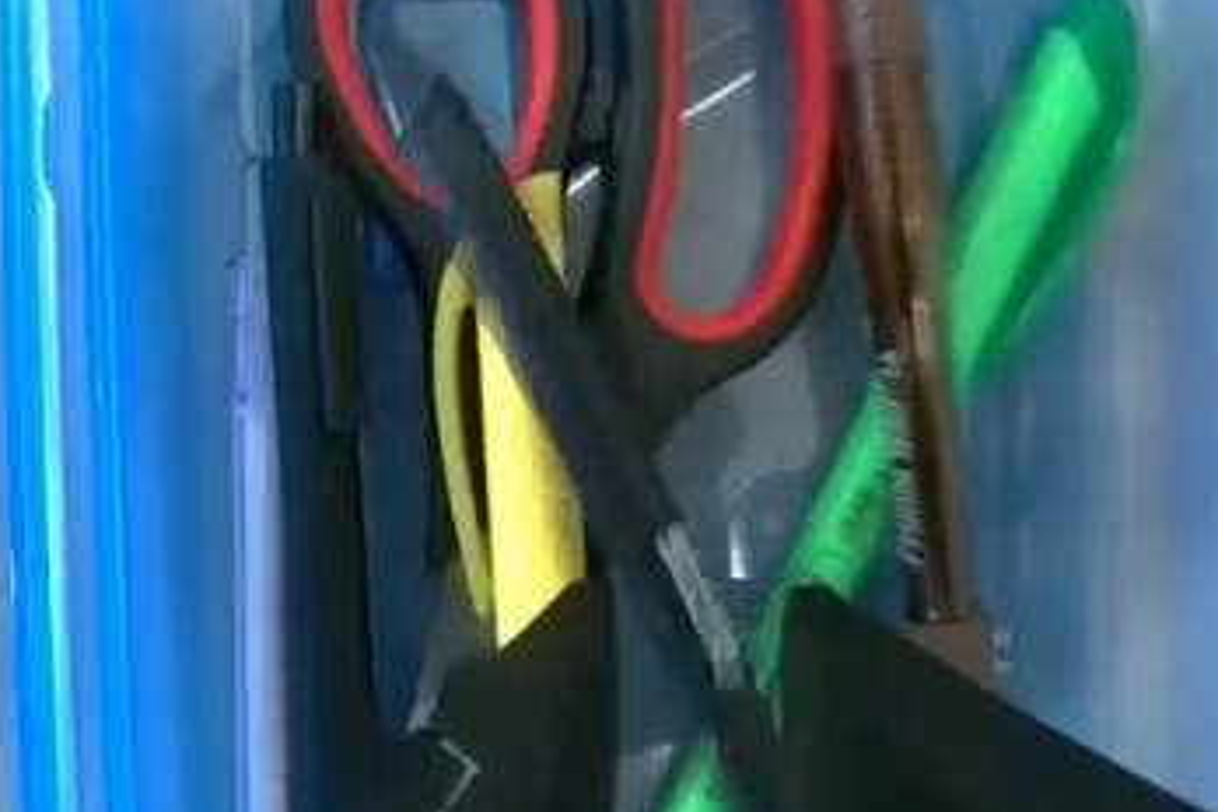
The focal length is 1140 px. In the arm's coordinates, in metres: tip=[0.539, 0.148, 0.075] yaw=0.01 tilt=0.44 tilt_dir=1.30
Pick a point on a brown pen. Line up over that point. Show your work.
Brown pen: pixel (876, 211)
Spot straight below the gripper: (647, 605)
Error right in the image ≈ 0.031 m
Error up in the image ≈ 0.051 m
Image right, in the arm's axes = (cos(yaw), sin(yaw)) = (cos(0.01), sin(0.01)) = (1.000, 0.010)
Image up, in the arm's axes = (-sin(yaw), cos(yaw)) = (-0.010, 1.000)
Move = error right × image right + error up × image up = 0.031 × (1.000, 0.010) + 0.051 × (-0.010, 1.000) = (0.030, 0.051) m
Target = tip + move = (0.539, 0.148) + (0.030, 0.051) = (0.569, 0.199) m
Length of the move = √(0.030² + 0.051²) = 0.059 m
Lined up before the move (within 0.02 m)? 0.059 ≥ 0.02, so no
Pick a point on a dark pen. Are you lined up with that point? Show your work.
Dark pen: pixel (572, 407)
Spot straight below the gripper: (647, 605)
Error right in the image ≈ -0.010 m
Error up in the image ≈ 0.024 m
Image right, in the arm's axes = (cos(yaw), sin(yaw)) = (cos(0.01), sin(0.01)) = (1.000, 0.010)
Image up, in the arm's axes = (-sin(yaw), cos(yaw)) = (-0.010, 1.000)
Move = error right × image right + error up × image up = -0.010 × (1.000, 0.010) + 0.024 × (-0.010, 1.000) = (-0.010, 0.024) m
Target = tip + move = (0.539, 0.148) + (-0.010, 0.024) = (0.529, 0.172) m
Length of the move = √((-0.010)² + 0.024²) = 0.026 m
Lined up (within 0.02 m)? 0.026 ≥ 0.02, so no
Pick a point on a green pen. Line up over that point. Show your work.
Green pen: pixel (967, 327)
Spot straight below the gripper: (647, 605)
Error right in the image ≈ 0.045 m
Error up in the image ≈ 0.037 m
Image right, in the arm's axes = (cos(yaw), sin(yaw)) = (cos(0.01), sin(0.01)) = (1.000, 0.010)
Image up, in the arm's axes = (-sin(yaw), cos(yaw)) = (-0.010, 1.000)
Move = error right × image right + error up × image up = 0.045 × (1.000, 0.010) + 0.037 × (-0.010, 1.000) = (0.045, 0.037) m
Target = tip + move = (0.539, 0.148) + (0.045, 0.037) = (0.584, 0.185) m
Length of the move = √(0.045² + 0.037²) = 0.058 m
Lined up before the move (within 0.02 m)? 0.058 ≥ 0.02, so no
